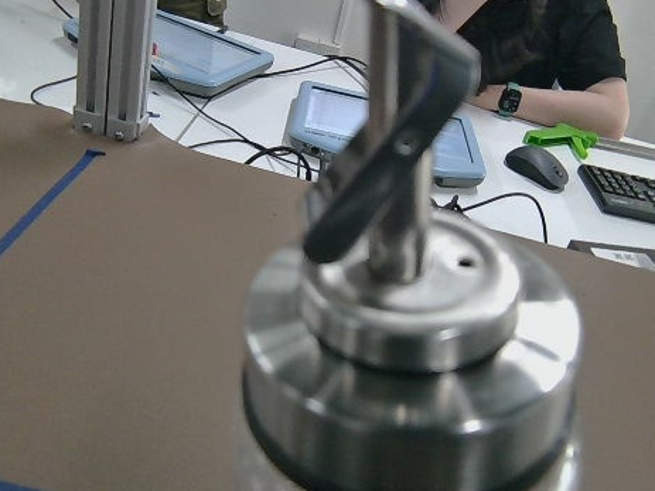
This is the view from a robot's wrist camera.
- distance camera to point <514, 112> (centimeters): 108
- point <169, 405> depth (centimeters): 41
- camera proximity point <628, 423> vs point <362, 187>: point <362, 187>
- point <476, 378> z distance from camera (centimeters): 16
- point <103, 411> depth (centimeters): 40
- 3D dist point <169, 405> to point <628, 423> (centimeters): 30
- d(point <476, 378>, point <362, 187>) (centimeters): 5
- point <369, 166> distance to camera (centimeters): 15
